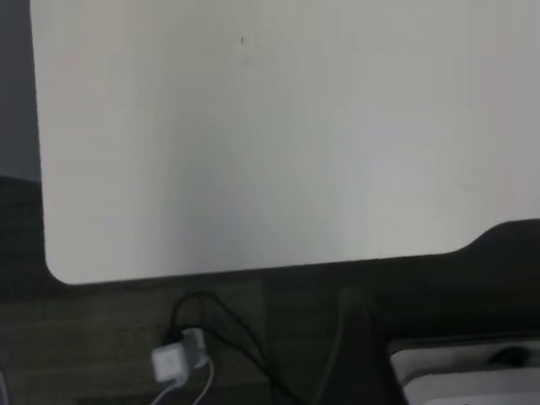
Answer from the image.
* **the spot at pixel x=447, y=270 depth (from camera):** 50 in
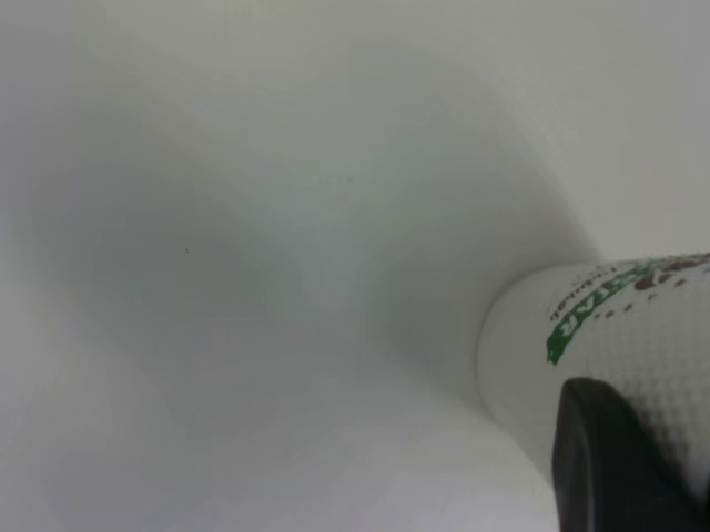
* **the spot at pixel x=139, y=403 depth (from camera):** 8 in
